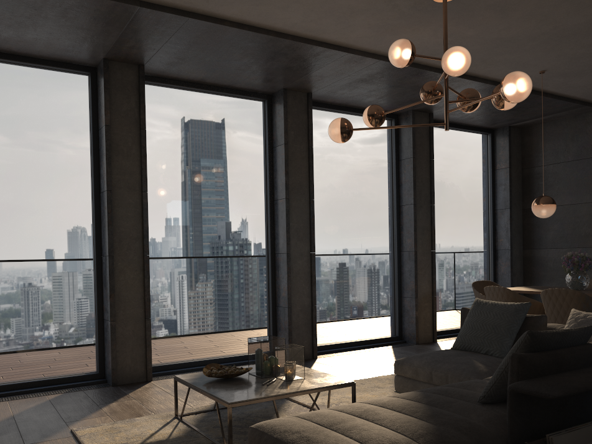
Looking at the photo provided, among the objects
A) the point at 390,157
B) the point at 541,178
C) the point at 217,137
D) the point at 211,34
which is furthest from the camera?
the point at 541,178

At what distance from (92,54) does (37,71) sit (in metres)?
0.55

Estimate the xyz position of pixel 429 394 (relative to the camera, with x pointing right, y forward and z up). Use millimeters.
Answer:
(733, 2956, -946)

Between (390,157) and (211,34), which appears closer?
(211,34)

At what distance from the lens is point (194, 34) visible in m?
4.66

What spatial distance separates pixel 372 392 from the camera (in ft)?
14.7

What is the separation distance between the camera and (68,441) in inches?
134

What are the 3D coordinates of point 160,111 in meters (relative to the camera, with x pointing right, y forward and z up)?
(-1.38, 5.69, 1.12)

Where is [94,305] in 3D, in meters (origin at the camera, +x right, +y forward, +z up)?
(-1.93, 5.19, -0.80)

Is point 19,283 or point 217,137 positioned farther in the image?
point 217,137

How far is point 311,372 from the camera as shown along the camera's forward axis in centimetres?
388

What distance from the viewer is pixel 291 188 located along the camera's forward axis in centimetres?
615

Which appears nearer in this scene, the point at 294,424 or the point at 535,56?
the point at 294,424

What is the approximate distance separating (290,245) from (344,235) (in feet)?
3.37

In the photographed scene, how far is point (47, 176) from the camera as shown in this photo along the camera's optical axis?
507cm

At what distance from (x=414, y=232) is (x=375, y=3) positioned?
3.41 meters

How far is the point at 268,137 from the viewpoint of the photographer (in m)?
6.30

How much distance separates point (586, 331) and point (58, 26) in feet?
14.0

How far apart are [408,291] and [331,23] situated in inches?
146

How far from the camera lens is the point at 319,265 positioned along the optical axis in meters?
6.61

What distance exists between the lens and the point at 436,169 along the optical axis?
7762 mm

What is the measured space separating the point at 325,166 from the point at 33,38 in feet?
11.1

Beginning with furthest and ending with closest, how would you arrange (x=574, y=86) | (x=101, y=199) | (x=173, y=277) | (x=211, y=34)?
1. (x=574, y=86)
2. (x=173, y=277)
3. (x=101, y=199)
4. (x=211, y=34)
